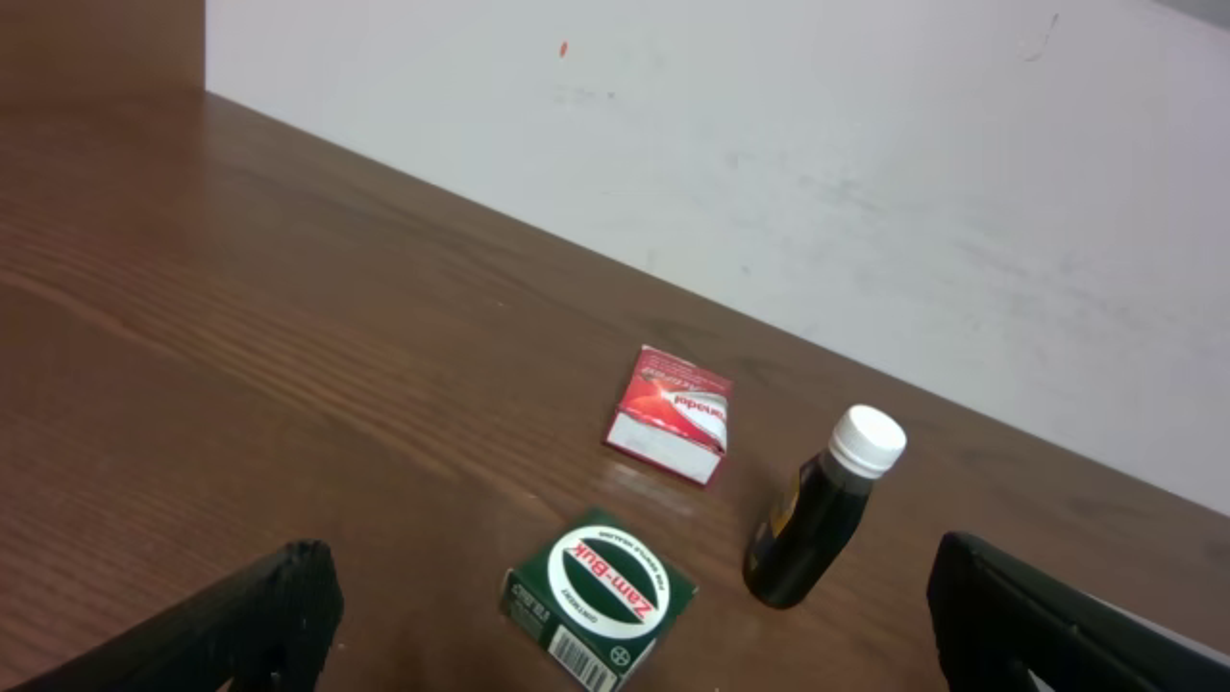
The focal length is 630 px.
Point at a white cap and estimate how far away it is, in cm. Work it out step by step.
Pixel: (869, 435)
Endpoints: (839, 421), (894, 462)
Apparent size = sqrt((894 - 839)^2 + (462 - 421)^2) = 69 px
Real size: about 2.9 cm
Depth = focal length * real size / apparent size = 630 * 2.9 / 69 = 26.5 cm
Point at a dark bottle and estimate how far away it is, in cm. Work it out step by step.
Pixel: (804, 531)
Endpoints: (792, 485), (854, 530)
Apparent size = sqrt((854 - 792)^2 + (530 - 485)^2) = 77 px
Real size: about 3.5 cm
Depth = focal length * real size / apparent size = 630 * 3.5 / 77 = 28.6 cm
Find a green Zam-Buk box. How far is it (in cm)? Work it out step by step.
Pixel: (596, 596)
Endpoints: (545, 548), (653, 649)
Apparent size = sqrt((653 - 545)^2 + (649 - 548)^2) = 148 px
Real size: about 6.0 cm
Depth = focal length * real size / apparent size = 630 * 6.0 / 148 = 25.5 cm
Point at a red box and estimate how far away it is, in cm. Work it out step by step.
Pixel: (667, 425)
Endpoints: (625, 394), (724, 435)
Apparent size = sqrt((724 - 625)^2 + (435 - 394)^2) = 107 px
Real size: about 6.4 cm
Depth = focal length * real size / apparent size = 630 * 6.4 / 107 = 37.7 cm
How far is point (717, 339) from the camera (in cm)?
55.1
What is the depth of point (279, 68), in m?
0.598
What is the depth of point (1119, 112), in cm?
46.6
